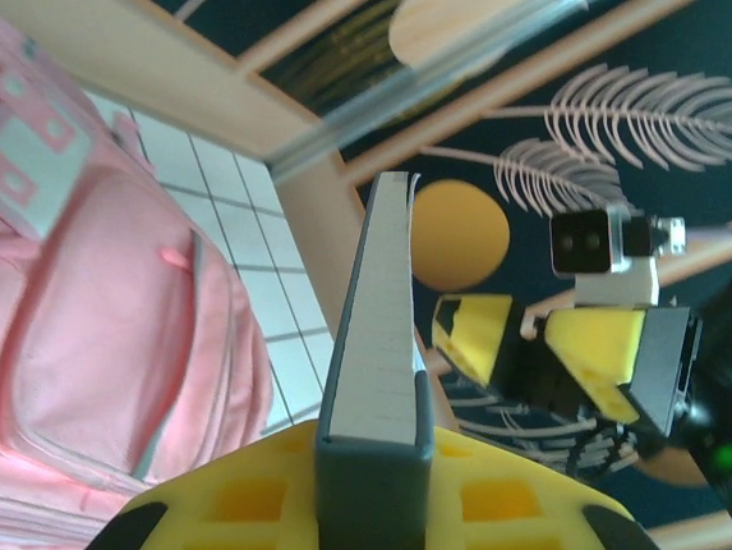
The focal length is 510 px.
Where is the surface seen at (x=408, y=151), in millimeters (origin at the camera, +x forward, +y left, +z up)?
(857, -71, 209)

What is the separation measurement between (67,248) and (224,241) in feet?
1.045

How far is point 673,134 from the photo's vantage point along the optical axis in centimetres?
71.5

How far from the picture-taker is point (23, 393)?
26.5cm

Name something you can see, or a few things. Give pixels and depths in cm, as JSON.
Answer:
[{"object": "notebook", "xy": [381, 315], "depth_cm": 8.6}, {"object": "bag", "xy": [93, 290], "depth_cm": 33.3}]

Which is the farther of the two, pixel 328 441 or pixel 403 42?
pixel 403 42

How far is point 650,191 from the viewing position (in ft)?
2.378

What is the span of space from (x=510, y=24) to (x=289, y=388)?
642 millimetres

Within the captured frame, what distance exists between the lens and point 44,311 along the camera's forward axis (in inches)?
11.43

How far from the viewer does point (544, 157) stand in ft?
2.558

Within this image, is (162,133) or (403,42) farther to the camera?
(403,42)

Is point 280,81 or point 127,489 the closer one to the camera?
point 127,489

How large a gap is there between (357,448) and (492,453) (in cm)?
2.8

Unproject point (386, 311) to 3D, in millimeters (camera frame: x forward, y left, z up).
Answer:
(87, -3, -6)

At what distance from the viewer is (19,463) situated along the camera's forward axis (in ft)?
0.854

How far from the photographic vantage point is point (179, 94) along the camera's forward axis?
638 mm

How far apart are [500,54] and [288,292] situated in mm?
506

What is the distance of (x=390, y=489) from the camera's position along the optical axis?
0.061 metres
